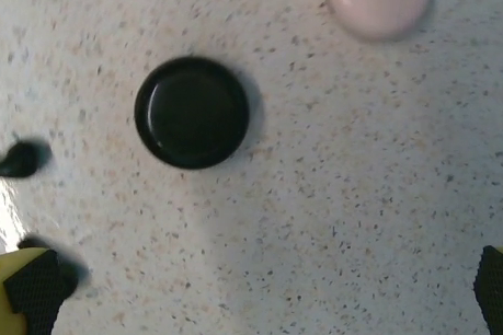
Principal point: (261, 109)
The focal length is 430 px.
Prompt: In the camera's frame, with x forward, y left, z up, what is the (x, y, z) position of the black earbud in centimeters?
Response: [17.8, 10.8, -2.1]

